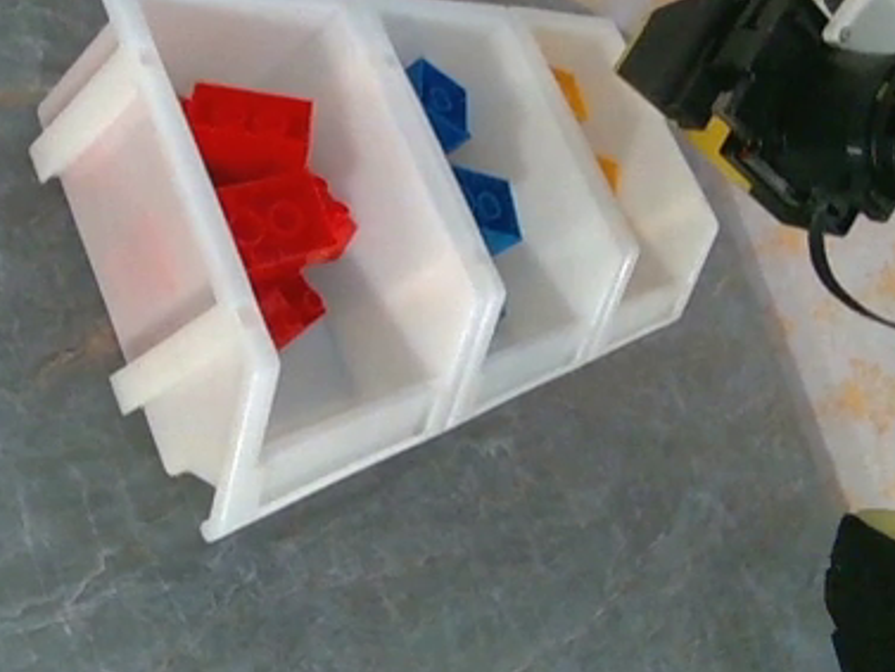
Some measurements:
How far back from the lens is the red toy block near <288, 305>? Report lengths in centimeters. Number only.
36.4

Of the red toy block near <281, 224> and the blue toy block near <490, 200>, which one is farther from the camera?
blue toy block

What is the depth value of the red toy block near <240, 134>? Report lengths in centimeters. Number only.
34.8

